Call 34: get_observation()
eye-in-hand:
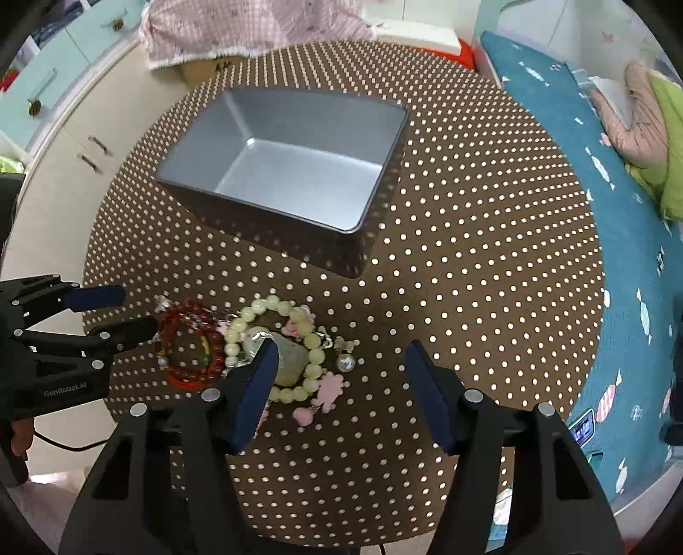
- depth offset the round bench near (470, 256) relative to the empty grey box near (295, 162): -0.026 m
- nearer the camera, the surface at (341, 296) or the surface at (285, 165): the surface at (341, 296)
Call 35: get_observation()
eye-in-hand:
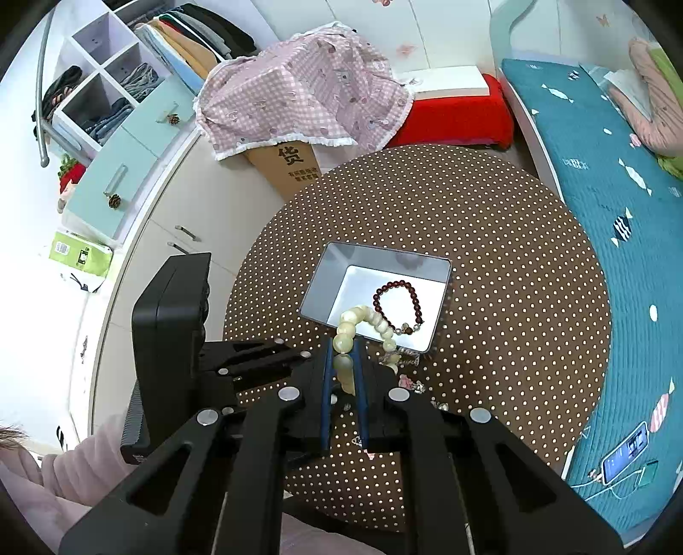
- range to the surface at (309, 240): 0.398 m
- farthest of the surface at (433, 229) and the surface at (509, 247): the surface at (433, 229)
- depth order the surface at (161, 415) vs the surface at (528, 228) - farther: the surface at (528, 228)
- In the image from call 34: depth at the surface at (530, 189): 0.175 m
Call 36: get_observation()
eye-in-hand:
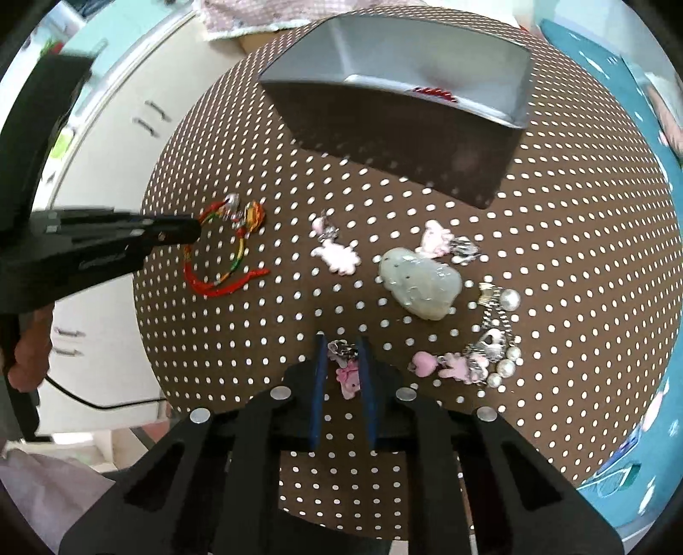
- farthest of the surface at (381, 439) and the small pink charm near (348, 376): the small pink charm near (348, 376)
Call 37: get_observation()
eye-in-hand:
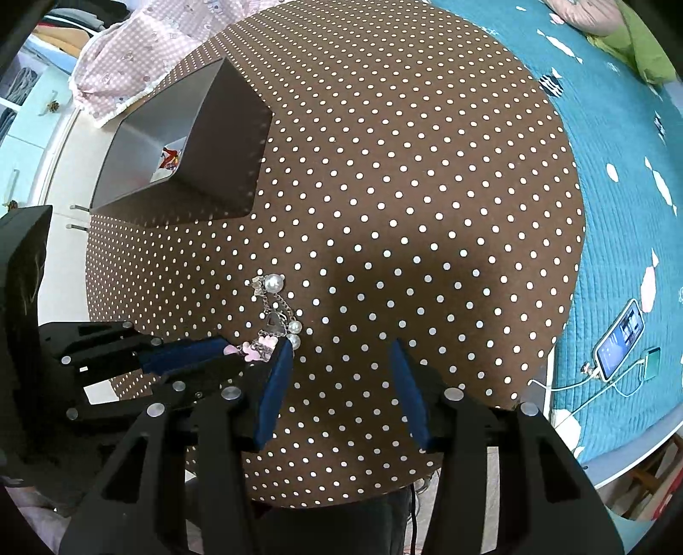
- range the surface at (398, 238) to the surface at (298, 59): 0.191 m
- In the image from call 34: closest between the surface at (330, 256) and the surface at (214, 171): the surface at (330, 256)
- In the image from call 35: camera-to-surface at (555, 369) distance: 0.196 m
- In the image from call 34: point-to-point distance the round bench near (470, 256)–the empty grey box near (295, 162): 0.148 m
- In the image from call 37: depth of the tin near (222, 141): 0.125 m
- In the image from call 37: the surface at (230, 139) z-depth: 0.131 m
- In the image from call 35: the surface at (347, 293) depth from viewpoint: 0.331 m
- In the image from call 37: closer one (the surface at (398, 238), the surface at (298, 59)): the surface at (398, 238)
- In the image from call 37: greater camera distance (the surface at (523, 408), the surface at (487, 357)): the surface at (487, 357)
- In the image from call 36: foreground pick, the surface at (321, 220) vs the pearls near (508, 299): the pearls near (508, 299)
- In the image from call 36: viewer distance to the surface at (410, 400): 0.071 m
